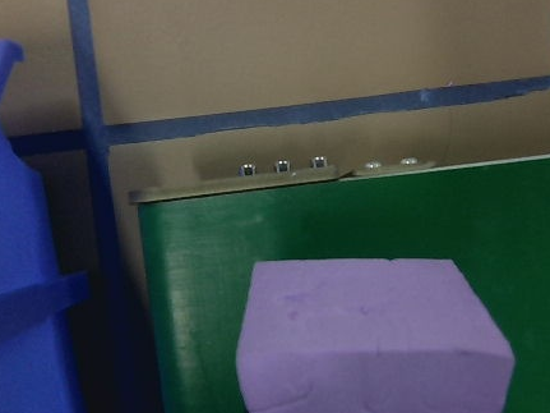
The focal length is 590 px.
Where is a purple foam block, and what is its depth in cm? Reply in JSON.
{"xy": [375, 363], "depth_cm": 12.5}
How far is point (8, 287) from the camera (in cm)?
22.2
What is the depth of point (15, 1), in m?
0.277
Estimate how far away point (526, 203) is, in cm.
23.0
